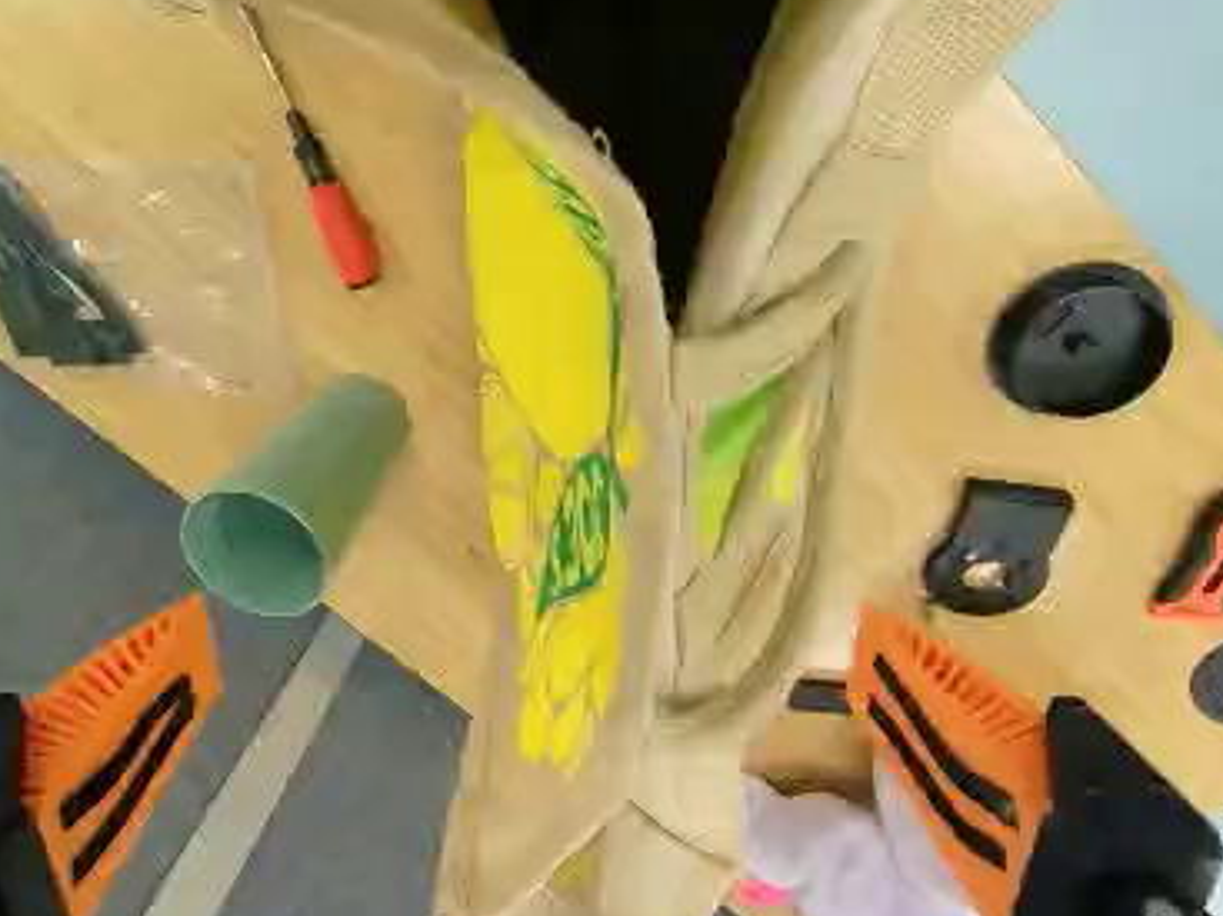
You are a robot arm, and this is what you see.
Question: Does the green cup measure narrower than 10cm?
A: No
B: Yes
Answer: B

Question: So if the screwdriver @ [348, 241] were to go to where the green cup @ [268, 534] is, what's that move in the camera's left/right, up/down and forward/back?
A: 5.3cm left, then 18.7cm up, then 0.6cm forward
B: 5.3cm right, then 18.7cm up, then 0.6cm forward
C: 5.3cm left, then 18.7cm down, then 0.6cm forward
D: 5.3cm right, then 18.7cm down, then 0.6cm forward
Answer: C

